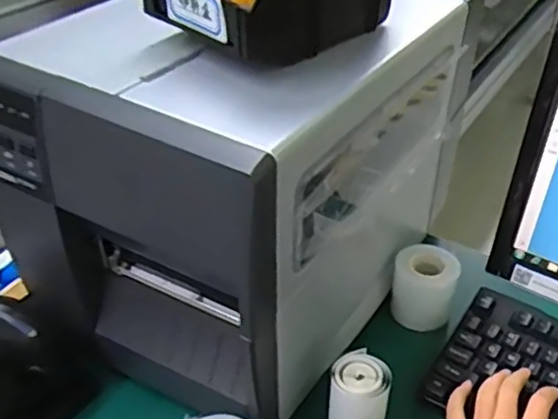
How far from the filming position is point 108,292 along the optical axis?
1.720ft

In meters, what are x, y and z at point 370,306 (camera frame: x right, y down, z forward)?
(0.089, 0.094, 0.617)

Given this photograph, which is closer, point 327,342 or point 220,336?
point 220,336

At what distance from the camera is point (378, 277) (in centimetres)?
63.1

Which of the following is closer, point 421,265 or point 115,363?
point 115,363

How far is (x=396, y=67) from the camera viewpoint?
0.49 m

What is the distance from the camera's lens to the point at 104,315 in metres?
0.53

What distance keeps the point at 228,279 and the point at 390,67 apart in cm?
19.7

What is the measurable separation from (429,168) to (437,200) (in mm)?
98

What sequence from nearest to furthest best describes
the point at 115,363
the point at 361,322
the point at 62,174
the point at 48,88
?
the point at 48,88, the point at 62,174, the point at 115,363, the point at 361,322

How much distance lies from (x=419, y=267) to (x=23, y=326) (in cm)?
35.0

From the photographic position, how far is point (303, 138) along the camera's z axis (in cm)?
40.3

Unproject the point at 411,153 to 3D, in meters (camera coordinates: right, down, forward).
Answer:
(0.120, -0.049, 0.581)

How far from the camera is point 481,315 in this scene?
0.59m

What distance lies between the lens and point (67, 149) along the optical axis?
1.478 ft

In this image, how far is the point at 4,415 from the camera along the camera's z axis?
51.6cm

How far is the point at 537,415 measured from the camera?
0.47 m

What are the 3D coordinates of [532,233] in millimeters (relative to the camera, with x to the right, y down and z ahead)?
(219, 20, 540)

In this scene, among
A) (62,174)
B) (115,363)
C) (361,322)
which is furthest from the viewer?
(361,322)

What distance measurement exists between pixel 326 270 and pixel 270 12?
7.40 inches

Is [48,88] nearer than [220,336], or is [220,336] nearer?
[48,88]

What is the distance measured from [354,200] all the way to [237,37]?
145 millimetres
